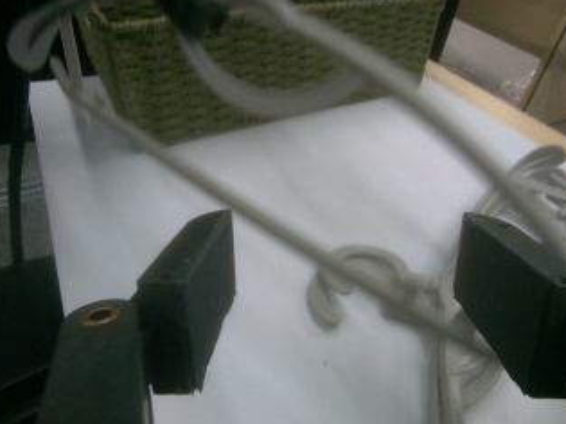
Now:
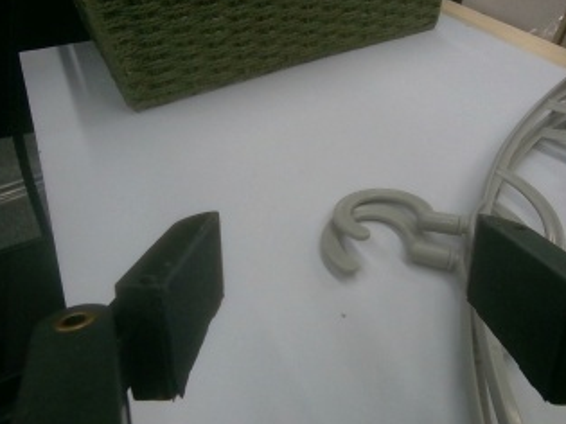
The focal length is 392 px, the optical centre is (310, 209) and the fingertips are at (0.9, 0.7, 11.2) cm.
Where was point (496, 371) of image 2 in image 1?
[457, 422]
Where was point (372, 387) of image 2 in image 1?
out of view
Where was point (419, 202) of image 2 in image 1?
[397, 260]
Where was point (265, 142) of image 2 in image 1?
[259, 192]
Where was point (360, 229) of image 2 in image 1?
[344, 282]
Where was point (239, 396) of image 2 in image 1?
out of view
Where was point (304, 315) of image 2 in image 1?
[291, 362]
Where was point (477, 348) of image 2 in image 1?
[441, 400]
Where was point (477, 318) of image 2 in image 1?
[443, 365]
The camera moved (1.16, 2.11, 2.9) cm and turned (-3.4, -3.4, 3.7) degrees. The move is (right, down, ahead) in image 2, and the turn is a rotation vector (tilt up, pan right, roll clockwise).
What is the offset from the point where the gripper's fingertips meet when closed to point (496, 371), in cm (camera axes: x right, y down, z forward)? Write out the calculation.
In image 1: (457, 422)
Lens distortion: small, but the shift is too small to rely on once the turn is undone
Depth ~ 17.9 cm
Right of the camera = (x - centre x) * depth / focal length = (496 - 310) * 17.9 / 392 = 8.5 cm
Down from the camera = (y - centre y) * depth / focal length = (371 - 209) * 17.9 / 392 = 7.4 cm
From the fingertips = (right, down, depth) - fingertips = (8.5, 7.4, 17.9) - (0.9, 0.7, 11.2) = (7.6, 6.7, 6.7) cm
Is that point where the fingertips would close? no
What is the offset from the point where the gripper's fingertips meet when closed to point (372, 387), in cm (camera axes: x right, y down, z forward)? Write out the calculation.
In image 1: out of view, so can't triangulate
Depth ~ 19.1 cm
Right of the camera = (x - centre x) * depth / focal length = (372 - 310) * 19.1 / 392 = 3.0 cm
Down from the camera = (y - centre y) * depth / focal length = (387 - 209) * 19.1 / 392 = 8.7 cm
From the fingertips = (right, down, depth) - fingertips = (3.0, 8.7, 19.1) - (0.9, 0.7, 11.2) = (2.1, 8.0, 7.9) cm
Is that point where the fingertips would close? no
